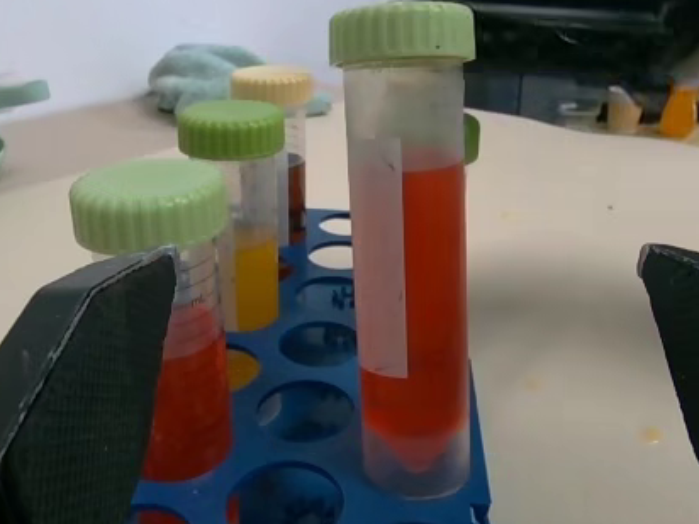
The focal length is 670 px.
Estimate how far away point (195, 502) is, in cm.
15.7
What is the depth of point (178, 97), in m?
0.660
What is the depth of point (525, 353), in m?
0.290
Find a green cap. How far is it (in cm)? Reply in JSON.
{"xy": [131, 207], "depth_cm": 13.6}
